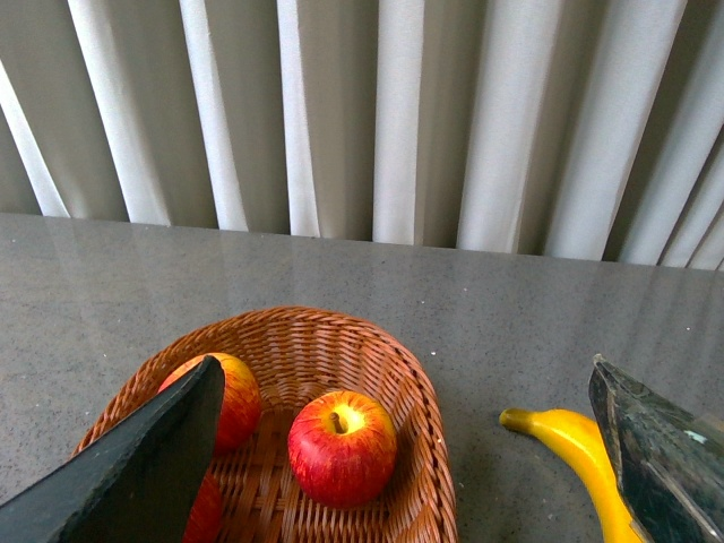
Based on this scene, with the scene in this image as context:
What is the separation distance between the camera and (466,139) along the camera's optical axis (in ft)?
2.023

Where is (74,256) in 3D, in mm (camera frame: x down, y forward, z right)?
(-31, 660, -424)

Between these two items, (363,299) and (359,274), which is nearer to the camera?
(363,299)

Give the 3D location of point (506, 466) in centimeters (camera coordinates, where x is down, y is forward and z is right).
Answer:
(15.2, 36.0, 11.6)

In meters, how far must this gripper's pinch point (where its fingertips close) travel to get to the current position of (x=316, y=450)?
0.201

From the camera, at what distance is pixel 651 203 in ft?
2.003

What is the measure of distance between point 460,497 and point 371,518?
0.075 m

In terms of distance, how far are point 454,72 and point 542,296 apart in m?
0.305

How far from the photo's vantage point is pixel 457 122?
60.5 centimetres

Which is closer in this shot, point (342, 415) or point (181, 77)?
point (342, 415)

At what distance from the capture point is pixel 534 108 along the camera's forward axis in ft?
1.793

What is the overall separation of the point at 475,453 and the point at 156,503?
340 mm

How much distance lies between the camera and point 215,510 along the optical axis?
276 millimetres

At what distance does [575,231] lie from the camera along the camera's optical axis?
641 mm

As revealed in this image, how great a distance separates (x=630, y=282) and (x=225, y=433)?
1.828ft

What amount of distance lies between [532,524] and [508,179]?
1.395 ft

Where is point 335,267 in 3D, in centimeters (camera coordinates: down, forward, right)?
(-1.4, 63.4, -3.7)

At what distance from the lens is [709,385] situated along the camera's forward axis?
17.39 inches

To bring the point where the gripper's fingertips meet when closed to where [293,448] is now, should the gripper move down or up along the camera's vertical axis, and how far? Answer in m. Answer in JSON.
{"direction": "down", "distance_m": 0.090}

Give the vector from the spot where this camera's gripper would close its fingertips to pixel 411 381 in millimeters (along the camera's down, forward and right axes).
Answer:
(58, 240, 29)

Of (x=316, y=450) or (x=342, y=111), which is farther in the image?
(x=342, y=111)

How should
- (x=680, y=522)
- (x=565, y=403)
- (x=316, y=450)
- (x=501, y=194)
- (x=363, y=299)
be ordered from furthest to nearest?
1. (x=501, y=194)
2. (x=363, y=299)
3. (x=565, y=403)
4. (x=316, y=450)
5. (x=680, y=522)

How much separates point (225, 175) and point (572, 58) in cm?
48.6

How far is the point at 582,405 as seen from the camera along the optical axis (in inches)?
16.40

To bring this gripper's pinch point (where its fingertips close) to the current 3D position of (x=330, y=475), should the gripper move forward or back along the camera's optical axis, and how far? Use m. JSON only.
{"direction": "forward", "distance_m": 0.172}

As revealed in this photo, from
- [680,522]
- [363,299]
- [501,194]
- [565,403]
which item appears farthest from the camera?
[501,194]

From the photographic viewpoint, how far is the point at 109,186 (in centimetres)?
75.6
